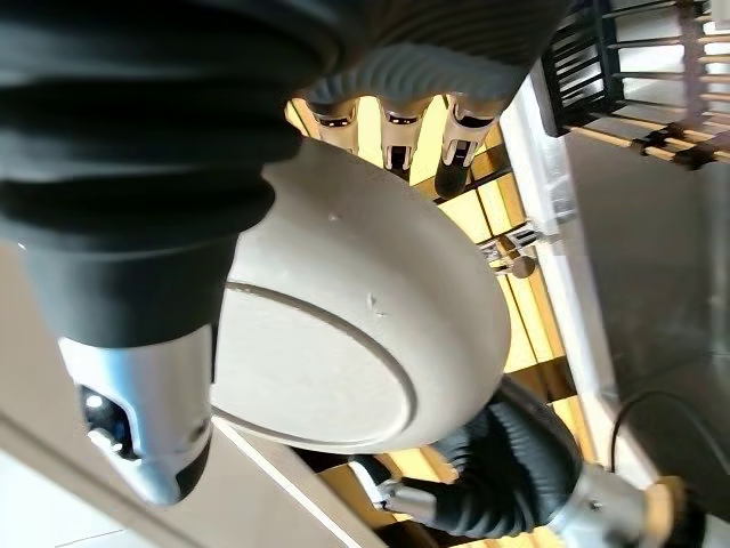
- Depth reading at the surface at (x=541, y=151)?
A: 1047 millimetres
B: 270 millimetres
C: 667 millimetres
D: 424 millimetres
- D
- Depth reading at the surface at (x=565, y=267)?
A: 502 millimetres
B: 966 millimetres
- A
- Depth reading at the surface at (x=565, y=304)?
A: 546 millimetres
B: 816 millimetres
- A
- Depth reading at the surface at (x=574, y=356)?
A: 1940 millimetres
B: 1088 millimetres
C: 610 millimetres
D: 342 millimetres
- C
